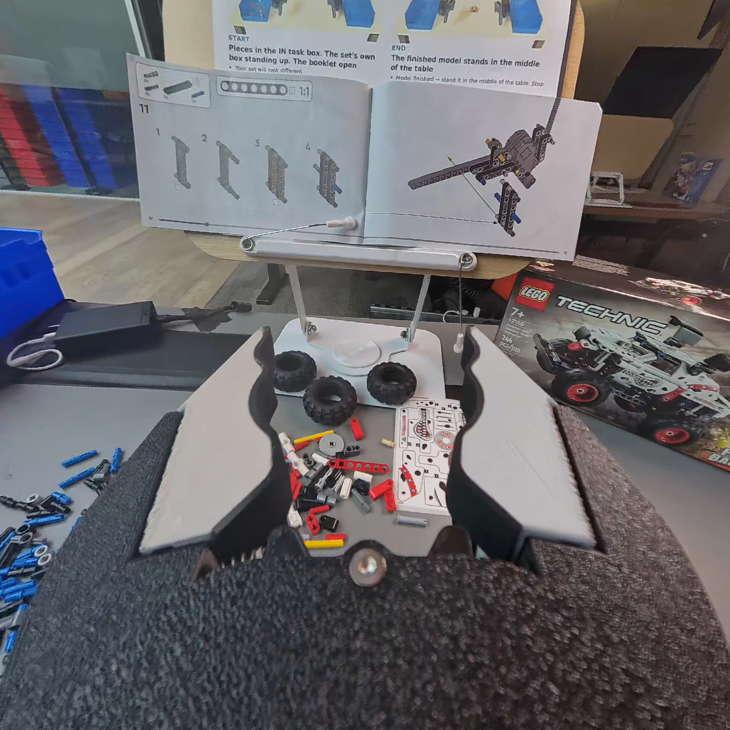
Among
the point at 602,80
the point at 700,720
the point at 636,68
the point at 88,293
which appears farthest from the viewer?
the point at 602,80

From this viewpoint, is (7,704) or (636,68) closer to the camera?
(7,704)

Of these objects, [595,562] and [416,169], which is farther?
[416,169]

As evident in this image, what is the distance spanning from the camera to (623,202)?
1480 millimetres

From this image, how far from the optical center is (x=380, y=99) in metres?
0.261

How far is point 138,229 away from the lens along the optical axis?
2.781 metres

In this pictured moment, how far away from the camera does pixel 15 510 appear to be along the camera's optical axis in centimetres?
26.1

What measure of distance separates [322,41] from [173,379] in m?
0.359

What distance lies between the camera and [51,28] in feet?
8.898

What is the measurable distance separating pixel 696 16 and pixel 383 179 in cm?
444.9

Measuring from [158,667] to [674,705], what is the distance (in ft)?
0.217

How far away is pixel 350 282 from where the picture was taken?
217.2 centimetres

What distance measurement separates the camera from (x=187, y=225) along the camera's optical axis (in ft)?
0.947

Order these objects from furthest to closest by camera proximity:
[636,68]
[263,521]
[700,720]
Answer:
[636,68]
[263,521]
[700,720]

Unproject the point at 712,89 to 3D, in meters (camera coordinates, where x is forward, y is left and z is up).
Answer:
(2.758, -3.092, 2.451)

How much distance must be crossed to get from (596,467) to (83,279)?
105.83 inches

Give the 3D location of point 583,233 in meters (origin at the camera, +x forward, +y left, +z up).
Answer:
(1.503, -1.042, 0.629)

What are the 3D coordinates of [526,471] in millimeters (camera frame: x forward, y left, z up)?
(72, -36, -23)

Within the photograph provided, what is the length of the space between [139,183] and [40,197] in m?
4.814

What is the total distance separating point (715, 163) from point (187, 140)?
228.7cm

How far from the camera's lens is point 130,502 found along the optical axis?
0.066 m

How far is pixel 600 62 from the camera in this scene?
8.808ft

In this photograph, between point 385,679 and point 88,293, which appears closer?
point 385,679
